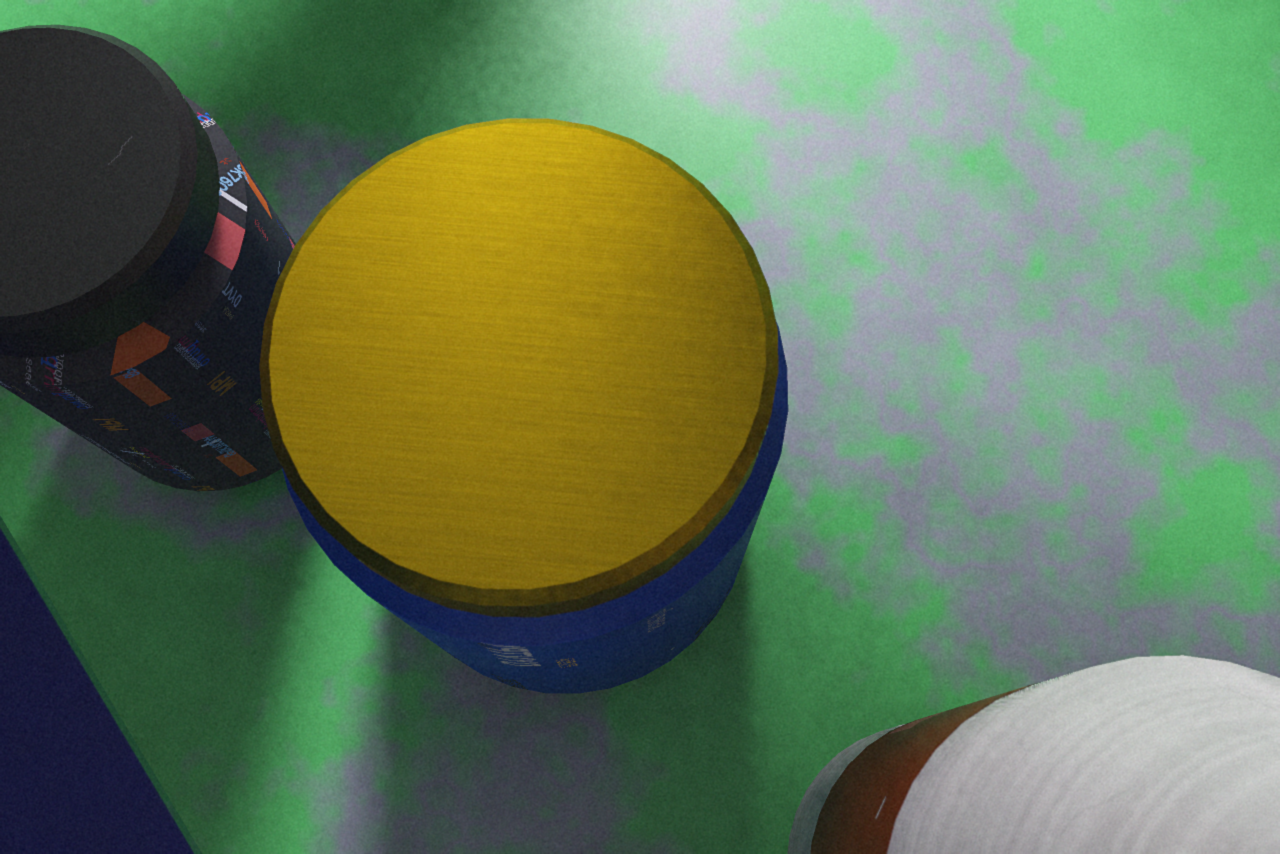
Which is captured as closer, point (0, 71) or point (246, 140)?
point (0, 71)

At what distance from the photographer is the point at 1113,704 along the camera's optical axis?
127 millimetres

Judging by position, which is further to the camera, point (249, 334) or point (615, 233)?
point (249, 334)

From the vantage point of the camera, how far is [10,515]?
0.944 ft

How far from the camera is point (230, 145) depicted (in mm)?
223

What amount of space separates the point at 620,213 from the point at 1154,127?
19.2 centimetres

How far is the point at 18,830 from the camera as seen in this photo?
1.022m

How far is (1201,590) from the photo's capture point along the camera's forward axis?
280 mm

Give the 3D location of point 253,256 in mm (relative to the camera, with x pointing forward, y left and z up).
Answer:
(224, 70, 31)

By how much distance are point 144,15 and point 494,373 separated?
21.2 centimetres

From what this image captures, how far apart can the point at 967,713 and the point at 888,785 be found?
0.016m

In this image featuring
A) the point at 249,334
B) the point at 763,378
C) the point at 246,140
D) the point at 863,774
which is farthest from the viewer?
the point at 246,140

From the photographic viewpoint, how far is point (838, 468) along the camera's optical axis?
0.947 ft

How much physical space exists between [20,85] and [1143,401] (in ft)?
0.802

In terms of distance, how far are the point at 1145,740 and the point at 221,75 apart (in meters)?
0.285

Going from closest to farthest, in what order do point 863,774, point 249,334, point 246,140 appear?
1. point 863,774
2. point 249,334
3. point 246,140

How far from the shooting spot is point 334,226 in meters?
0.184

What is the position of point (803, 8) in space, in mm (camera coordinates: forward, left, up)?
(325, -43, 110)

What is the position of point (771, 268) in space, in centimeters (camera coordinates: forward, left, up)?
(30.4, -3.2, 3.9)

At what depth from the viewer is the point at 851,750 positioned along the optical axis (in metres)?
0.251

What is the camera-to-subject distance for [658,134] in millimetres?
315

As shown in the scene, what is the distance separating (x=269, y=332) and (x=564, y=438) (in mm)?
46

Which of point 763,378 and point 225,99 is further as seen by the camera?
point 225,99
